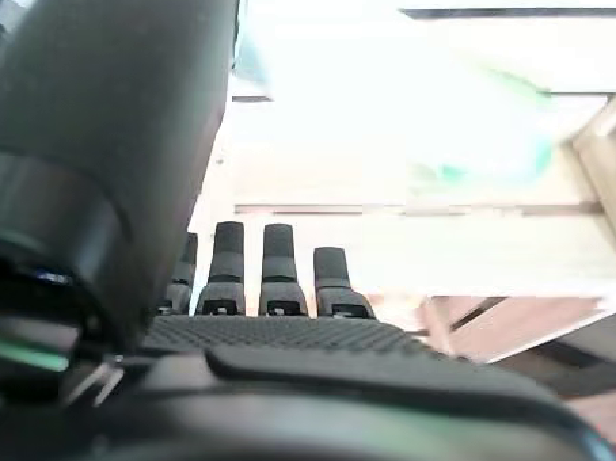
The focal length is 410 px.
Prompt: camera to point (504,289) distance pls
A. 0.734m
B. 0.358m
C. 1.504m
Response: B

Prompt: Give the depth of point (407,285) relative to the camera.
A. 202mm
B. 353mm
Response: B

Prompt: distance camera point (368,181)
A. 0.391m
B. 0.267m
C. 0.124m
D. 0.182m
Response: A

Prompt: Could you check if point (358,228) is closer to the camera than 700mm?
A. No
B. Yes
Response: B

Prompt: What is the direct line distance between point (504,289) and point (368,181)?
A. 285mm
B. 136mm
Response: B

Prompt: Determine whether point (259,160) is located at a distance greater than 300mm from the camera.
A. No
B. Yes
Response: B

